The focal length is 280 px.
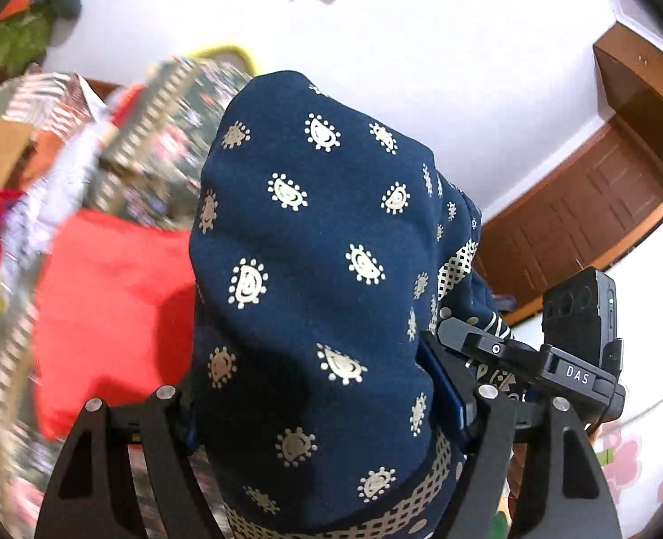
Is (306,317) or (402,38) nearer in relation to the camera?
(306,317)

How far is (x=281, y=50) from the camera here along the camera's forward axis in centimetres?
89.5

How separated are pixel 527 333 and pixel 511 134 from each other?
1253mm

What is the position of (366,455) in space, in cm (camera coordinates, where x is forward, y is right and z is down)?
(6.4, 1.0, 5.2)

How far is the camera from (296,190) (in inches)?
3.11

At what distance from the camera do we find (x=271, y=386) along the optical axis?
66mm

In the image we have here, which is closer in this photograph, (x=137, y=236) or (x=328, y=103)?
(x=328, y=103)

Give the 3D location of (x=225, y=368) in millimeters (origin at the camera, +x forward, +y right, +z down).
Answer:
(71, -30, 28)

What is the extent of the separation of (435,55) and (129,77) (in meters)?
1.436

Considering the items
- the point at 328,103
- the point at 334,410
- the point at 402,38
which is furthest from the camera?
the point at 402,38

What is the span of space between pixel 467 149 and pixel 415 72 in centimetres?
66.5

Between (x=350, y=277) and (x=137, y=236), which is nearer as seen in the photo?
(x=350, y=277)

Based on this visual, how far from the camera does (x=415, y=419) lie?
0.072m

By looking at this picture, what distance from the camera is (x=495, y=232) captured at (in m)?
1.919

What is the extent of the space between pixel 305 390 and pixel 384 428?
26 millimetres

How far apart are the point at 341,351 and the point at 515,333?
1442mm

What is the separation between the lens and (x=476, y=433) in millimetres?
63

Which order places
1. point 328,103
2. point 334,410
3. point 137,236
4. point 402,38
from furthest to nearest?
point 402,38
point 137,236
point 328,103
point 334,410

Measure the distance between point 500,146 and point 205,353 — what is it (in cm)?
200.5

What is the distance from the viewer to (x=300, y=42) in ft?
2.869

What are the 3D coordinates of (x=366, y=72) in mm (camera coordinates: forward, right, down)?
(1037, 167, -911)

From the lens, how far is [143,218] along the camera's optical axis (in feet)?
1.012

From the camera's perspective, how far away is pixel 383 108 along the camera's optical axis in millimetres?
1222
